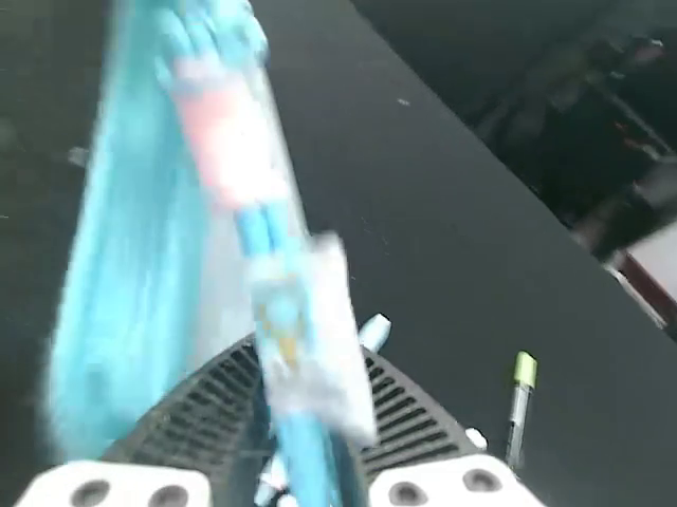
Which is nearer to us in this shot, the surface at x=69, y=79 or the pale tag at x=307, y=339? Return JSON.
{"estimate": "pale tag at x=307, y=339"}

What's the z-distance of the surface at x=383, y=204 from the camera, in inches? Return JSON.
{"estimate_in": 15.6}

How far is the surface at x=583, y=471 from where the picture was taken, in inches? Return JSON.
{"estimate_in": 12.9}

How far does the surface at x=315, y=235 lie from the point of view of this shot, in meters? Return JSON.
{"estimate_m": 0.358}

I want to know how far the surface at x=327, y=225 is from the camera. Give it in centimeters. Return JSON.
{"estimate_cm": 36.7}

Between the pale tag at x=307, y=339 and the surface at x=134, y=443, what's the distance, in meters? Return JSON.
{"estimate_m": 0.038}

